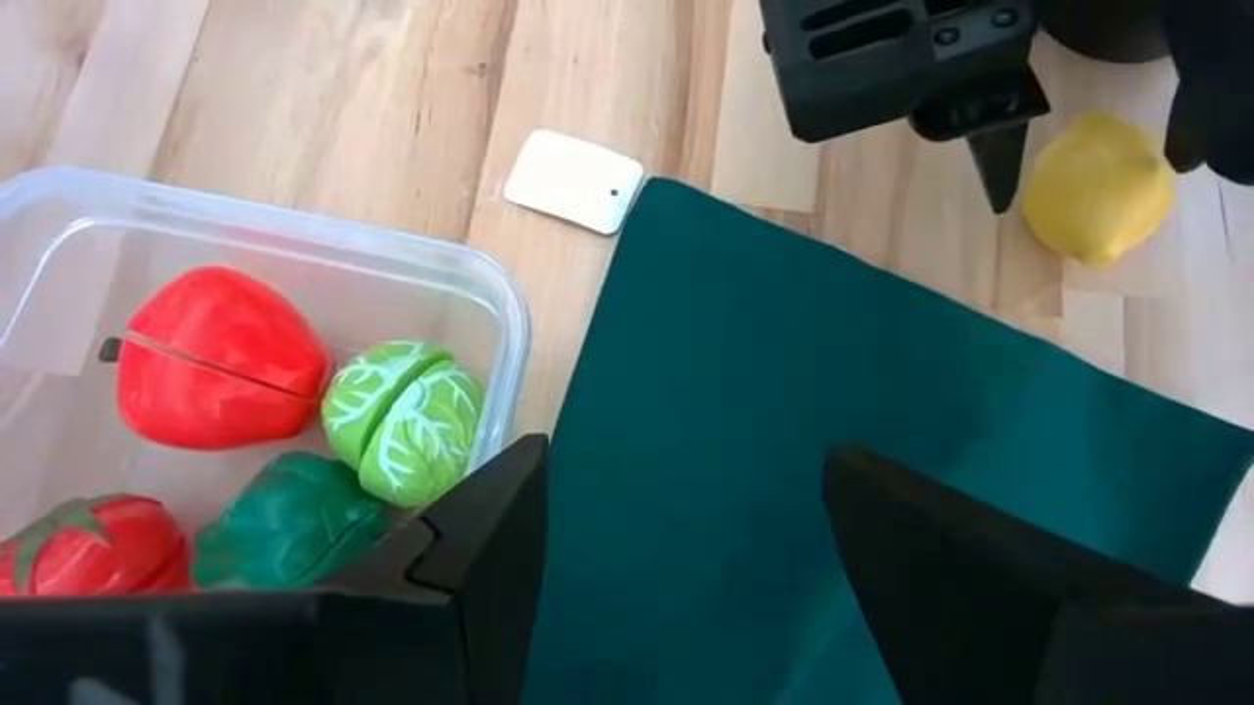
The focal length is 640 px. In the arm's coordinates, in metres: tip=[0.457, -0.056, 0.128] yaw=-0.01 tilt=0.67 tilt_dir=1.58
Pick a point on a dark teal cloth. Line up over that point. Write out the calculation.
Dark teal cloth: pixel (843, 392)
Going straight down, the gripper lands at: (658, 517)
Gap right in the image ≈ 0.068 m
Gap up in the image ≈ 0.044 m
Image right, in the arm's axes = (cos(yaw), sin(yaw)) = (cos(-0.01), sin(-0.01)) = (1.000, -0.010)
Image up, in the arm's axes = (-sin(yaw), cos(yaw)) = (0.010, 1.000)
Move = gap right × image right + gap up × image up = 0.068 × (1.000, -0.010) + 0.044 × (0.010, 1.000) = (0.068, 0.043) m
Goal = tip + move = (0.457, -0.056) + (0.068, 0.043) = (0.525, -0.013) m
Distance to move = √(0.068² + 0.043²) = 0.080 m
Lined up before the move (within 0.02 m)? 0.080 ≥ 0.02, so no
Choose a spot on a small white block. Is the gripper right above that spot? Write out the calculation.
Small white block: pixel (575, 181)
Going straight down, the gripper lands at: (658, 517)
Gap right in the image ≈ -0.031 m
Gap up in the image ≈ 0.133 m
Image right, in the arm's axes = (cos(yaw), sin(yaw)) = (cos(-0.01), sin(-0.01)) = (1.000, -0.010)
Image up, in the arm's axes = (-sin(yaw), cos(yaw)) = (0.010, 1.000)
Move = gap right × image right + gap up × image up = -0.031 × (1.000, -0.010) + 0.133 × (0.010, 1.000) = (-0.030, 0.133) m
Goal = tip + move = (0.457, -0.056) + (-0.030, 0.133) = (0.427, 0.077) m
Distance to move = √((-0.030)² + 0.133²) = 0.136 m
Lined up (within 0.02 m)? 0.136 ≥ 0.02, so no
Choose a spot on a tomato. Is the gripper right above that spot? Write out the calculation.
Tomato: pixel (89, 545)
Going straight down, the gripper lands at: (658, 517)
Gap right in the image ≈ -0.164 m
Gap up in the image ≈ -0.011 m
Image right, in the arm's axes = (cos(yaw), sin(yaw)) = (cos(-0.01), sin(-0.01)) = (1.000, -0.010)
Image up, in the arm's axes = (-sin(yaw), cos(yaw)) = (0.010, 1.000)
Move = gap right × image right + gap up × image up = -0.164 × (1.000, -0.010) + (-0.011) × (0.010, 1.000) = (-0.164, -0.009) m
Goal = tip + move = (0.457, -0.056) + (-0.164, -0.009) = (0.293, -0.065) m
Distance to move = √((-0.164)² + (-0.009)²) = 0.164 m
Lined up (within 0.02 m)? 0.164 ≥ 0.02, so no
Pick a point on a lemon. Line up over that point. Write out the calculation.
Lemon: pixel (1098, 187)
Going straight down, the gripper lands at: (658, 517)
Gap right in the image ≈ 0.153 m
Gap up in the image ≈ 0.109 m
Image right, in the arm's axes = (cos(yaw), sin(yaw)) = (cos(-0.01), sin(-0.01)) = (1.000, -0.010)
Image up, in the arm's axes = (-sin(yaw), cos(yaw)) = (0.010, 1.000)
Move = gap right × image right + gap up × image up = 0.153 × (1.000, -0.010) + 0.109 × (0.010, 1.000) = (0.154, 0.107) m
Goal = tip + move = (0.457, -0.056) + (0.154, 0.107) = (0.611, 0.051) m
Distance to move = √(0.154² + 0.107²) = 0.188 m
Lined up before the move (within 0.02 m)? 0.188 ≥ 0.02, so no
